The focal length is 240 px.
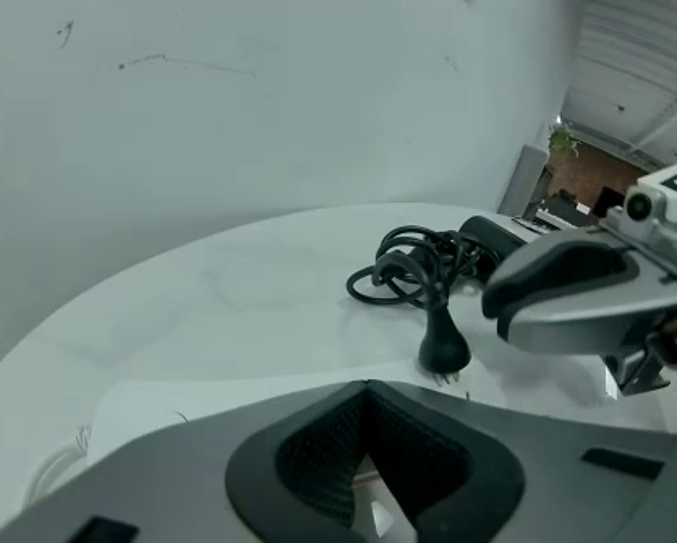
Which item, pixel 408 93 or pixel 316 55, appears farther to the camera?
pixel 408 93

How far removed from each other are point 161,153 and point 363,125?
0.941 feet

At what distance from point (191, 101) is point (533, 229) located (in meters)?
0.80

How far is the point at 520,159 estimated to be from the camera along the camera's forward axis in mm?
979

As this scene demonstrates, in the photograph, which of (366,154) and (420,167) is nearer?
(366,154)

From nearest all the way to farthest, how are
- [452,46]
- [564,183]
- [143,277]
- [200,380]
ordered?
1. [200,380]
2. [143,277]
3. [452,46]
4. [564,183]

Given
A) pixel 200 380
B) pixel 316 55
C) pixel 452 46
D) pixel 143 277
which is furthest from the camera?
pixel 452 46

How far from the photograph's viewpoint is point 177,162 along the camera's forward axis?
228 millimetres

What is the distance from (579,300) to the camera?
77mm

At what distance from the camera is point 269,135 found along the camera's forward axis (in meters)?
0.28

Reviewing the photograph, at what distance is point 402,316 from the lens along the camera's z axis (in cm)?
20.4

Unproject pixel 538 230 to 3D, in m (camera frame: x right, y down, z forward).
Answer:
(0.574, -0.116, 0.566)

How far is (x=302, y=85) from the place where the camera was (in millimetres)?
261

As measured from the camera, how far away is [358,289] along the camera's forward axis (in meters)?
0.22

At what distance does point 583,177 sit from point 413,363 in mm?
6476

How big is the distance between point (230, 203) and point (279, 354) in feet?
0.71

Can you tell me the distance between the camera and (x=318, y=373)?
5.94 inches

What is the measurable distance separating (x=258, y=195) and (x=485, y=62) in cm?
65.0

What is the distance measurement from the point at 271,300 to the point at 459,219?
0.45 meters

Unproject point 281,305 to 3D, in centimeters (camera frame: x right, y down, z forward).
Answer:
(-4.7, 2.8, 19.8)

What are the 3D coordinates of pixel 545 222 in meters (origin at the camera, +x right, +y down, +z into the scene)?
(3.082, -0.724, 2.886)

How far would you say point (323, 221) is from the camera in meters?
0.35
